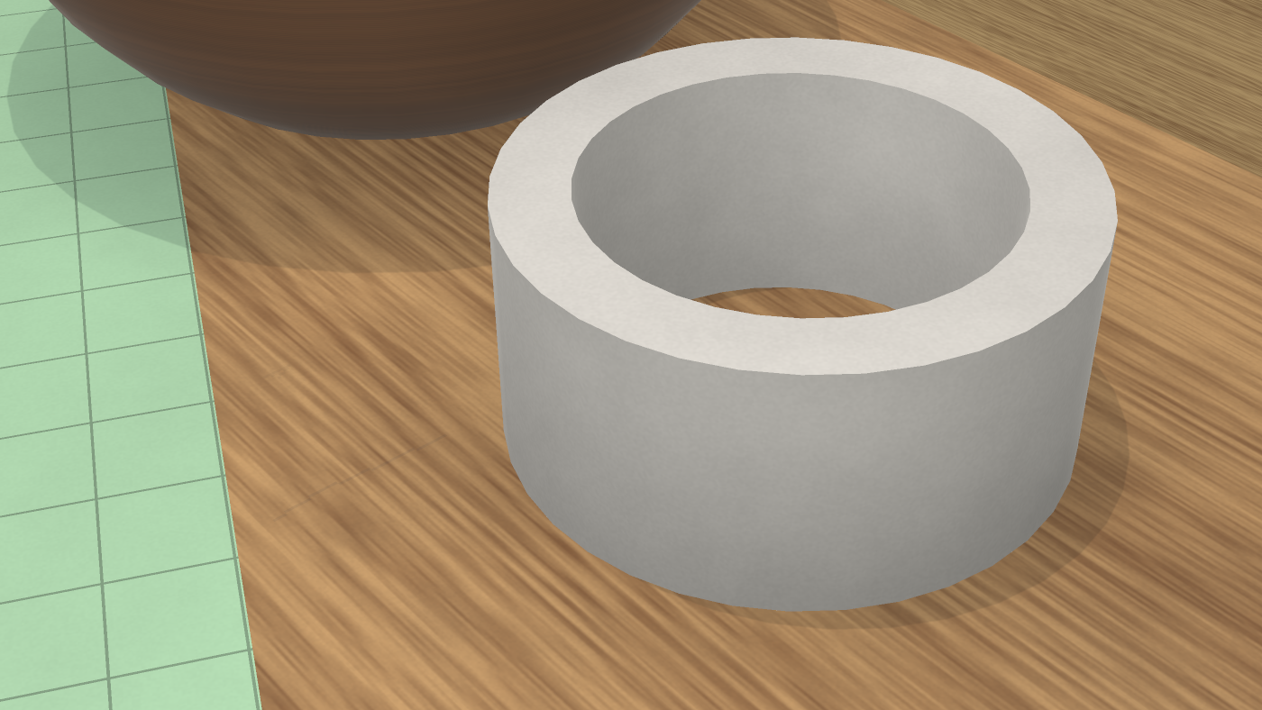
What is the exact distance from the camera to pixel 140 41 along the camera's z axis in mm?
362

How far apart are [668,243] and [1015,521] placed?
9.0 centimetres

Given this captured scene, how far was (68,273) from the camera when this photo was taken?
1.217 ft

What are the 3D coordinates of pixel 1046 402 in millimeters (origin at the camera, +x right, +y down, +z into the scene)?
(65, 7, 287)

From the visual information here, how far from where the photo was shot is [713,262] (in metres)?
0.36

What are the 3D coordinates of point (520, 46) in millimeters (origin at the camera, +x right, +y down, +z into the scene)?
(-21, -60, 356)

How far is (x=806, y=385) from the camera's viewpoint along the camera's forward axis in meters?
0.27

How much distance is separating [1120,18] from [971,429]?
5.205 ft

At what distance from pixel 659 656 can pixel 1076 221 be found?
0.317 feet

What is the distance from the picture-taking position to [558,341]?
28.3 centimetres

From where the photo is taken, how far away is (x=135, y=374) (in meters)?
0.34

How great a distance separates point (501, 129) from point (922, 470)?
170 mm

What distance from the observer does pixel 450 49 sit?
0.35 meters

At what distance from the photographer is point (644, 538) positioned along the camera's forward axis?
293 mm

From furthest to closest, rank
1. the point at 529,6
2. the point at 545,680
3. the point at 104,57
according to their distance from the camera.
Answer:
the point at 104,57 → the point at 529,6 → the point at 545,680

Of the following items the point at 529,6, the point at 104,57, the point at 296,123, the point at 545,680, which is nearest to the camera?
the point at 545,680

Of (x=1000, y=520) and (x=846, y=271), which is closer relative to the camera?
(x=1000, y=520)

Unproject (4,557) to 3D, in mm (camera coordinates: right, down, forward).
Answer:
(-104, 34, 305)

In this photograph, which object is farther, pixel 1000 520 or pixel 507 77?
pixel 507 77

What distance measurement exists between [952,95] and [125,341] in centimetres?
16.3

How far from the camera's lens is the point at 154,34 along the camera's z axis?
0.35 meters

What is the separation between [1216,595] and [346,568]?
14.1 centimetres
